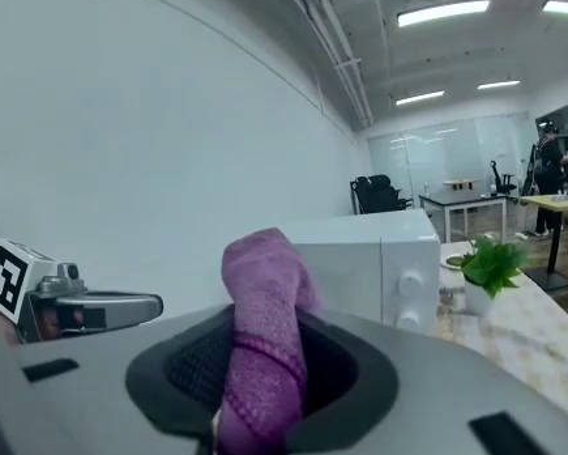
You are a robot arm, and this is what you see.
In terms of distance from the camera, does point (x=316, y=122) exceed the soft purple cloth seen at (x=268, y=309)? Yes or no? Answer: Yes.
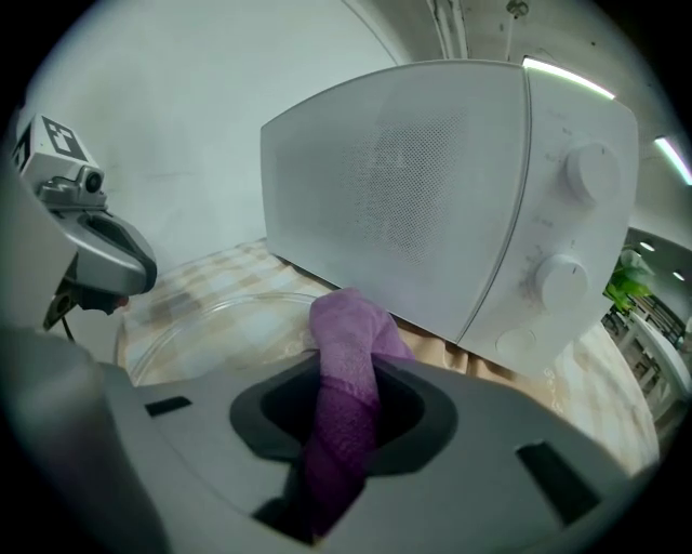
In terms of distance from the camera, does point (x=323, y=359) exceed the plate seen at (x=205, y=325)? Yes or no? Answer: No.
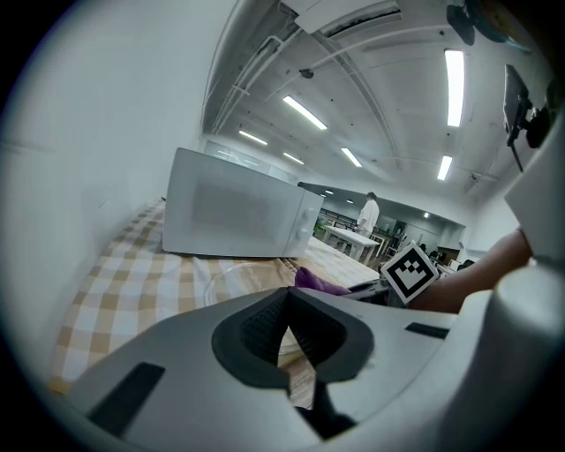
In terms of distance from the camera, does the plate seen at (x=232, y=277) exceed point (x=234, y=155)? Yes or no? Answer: No.
